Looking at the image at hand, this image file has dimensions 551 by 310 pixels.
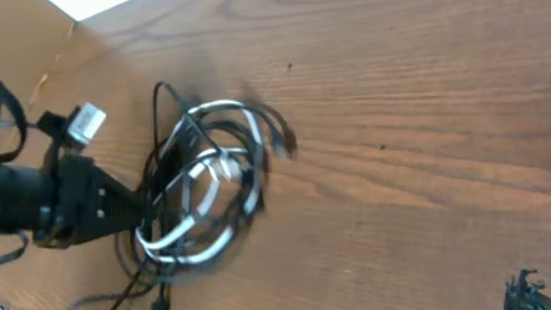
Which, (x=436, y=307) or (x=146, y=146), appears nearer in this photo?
(x=436, y=307)

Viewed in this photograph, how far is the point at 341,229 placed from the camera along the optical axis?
349 mm

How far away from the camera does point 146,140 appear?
0.58 meters

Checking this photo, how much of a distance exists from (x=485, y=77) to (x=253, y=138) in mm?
205

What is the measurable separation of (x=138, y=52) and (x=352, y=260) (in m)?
0.52

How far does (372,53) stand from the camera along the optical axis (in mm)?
416

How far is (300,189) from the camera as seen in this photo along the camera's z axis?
392 mm

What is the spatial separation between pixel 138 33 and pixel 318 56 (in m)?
0.40

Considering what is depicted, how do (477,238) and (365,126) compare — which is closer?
(477,238)

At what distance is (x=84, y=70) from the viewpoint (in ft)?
2.71

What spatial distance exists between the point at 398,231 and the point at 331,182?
7.2 cm

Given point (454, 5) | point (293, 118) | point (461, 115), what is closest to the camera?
point (461, 115)

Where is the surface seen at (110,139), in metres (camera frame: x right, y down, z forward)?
(-0.226, -0.021, 0.640)

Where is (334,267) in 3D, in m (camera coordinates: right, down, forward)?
(0.041, 0.080, 0.337)

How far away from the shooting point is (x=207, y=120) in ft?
1.70

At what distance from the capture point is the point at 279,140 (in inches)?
17.07

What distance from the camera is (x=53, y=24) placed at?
96.9 centimetres

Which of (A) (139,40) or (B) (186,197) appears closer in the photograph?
(B) (186,197)

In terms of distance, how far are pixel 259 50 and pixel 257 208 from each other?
19.3cm

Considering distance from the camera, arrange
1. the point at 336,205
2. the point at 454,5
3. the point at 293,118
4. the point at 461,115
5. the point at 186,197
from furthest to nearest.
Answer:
the point at 186,197, the point at 293,118, the point at 454,5, the point at 336,205, the point at 461,115

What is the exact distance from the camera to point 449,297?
283 mm

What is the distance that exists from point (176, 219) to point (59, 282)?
0.20 metres

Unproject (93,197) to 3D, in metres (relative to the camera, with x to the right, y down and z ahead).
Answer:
(-0.159, 0.037, 0.409)
